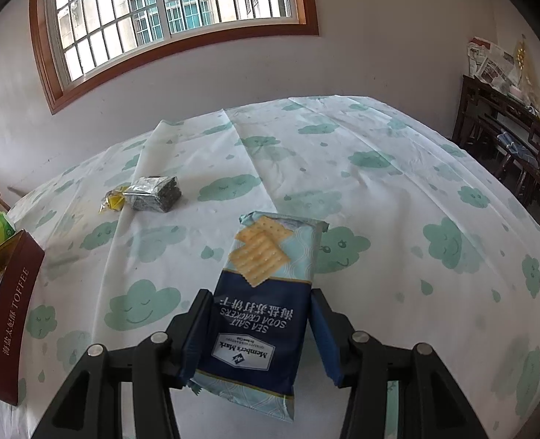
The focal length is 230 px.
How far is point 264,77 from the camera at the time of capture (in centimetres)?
101.8

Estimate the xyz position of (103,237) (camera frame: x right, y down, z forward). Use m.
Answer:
(-0.192, 0.018, 0.210)

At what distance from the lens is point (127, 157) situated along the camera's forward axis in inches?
14.94

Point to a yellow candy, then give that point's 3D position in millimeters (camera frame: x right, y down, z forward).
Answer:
[113, 200], at (-193, -26, 231)

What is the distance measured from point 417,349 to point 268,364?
0.065 meters

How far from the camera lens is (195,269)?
6.70 inches

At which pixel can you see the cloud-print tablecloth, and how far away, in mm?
(373, 199), 213 mm

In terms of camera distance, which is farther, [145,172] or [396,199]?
[145,172]

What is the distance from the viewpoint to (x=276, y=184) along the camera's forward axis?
243 mm

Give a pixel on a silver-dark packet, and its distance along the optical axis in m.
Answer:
[154, 193], 0.212 m

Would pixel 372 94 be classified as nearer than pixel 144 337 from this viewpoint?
No

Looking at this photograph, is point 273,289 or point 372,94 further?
point 372,94

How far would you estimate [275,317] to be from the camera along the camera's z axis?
103 mm

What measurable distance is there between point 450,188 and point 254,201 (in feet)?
0.816

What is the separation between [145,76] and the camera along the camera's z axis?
2.763 ft

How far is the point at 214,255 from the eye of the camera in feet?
0.589

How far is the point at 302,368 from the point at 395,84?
166.2 cm

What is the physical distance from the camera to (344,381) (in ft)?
0.194

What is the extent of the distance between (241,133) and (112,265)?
0.930 ft

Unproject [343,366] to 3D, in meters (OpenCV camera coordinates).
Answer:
(0.026, 0.050, 0.063)

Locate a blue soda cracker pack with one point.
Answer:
(263, 310)
